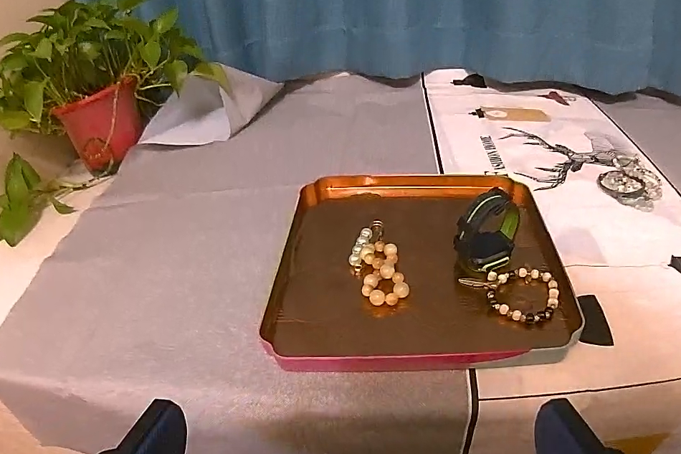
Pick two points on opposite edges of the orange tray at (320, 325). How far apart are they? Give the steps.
Actual size ≈ 26.0 cm
Edges: (277, 274), (565, 272)
Apparent size = √((565 - 277)² + (274 - 272)²) = 288 px
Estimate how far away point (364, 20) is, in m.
0.712
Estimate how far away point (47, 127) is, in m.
0.561
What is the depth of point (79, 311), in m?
0.399
